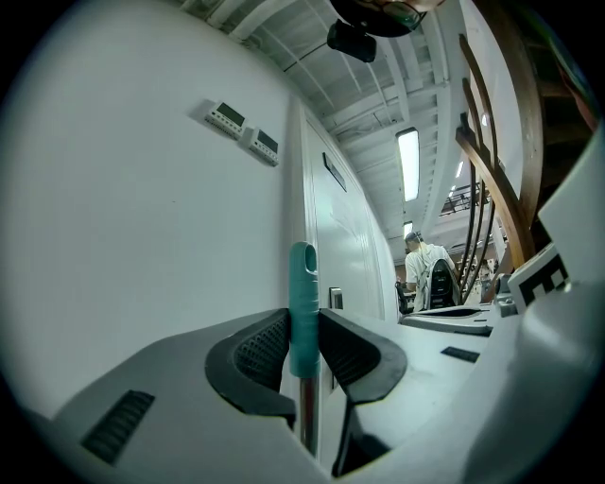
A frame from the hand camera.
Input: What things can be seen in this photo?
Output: A gripper, a handle, a door, a wall, two wall-mounted devices, ceiling lights, a wooden railing and a person.
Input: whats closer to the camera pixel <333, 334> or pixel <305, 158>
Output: Pixel <333, 334>
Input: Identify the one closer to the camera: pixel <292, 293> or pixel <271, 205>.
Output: Pixel <292, 293>
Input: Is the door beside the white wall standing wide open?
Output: No, it looks closed.
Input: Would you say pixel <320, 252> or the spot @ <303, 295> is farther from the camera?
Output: Pixel <320, 252>
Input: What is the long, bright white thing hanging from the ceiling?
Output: A light fixture.
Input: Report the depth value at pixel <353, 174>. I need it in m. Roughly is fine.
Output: About 1.23m
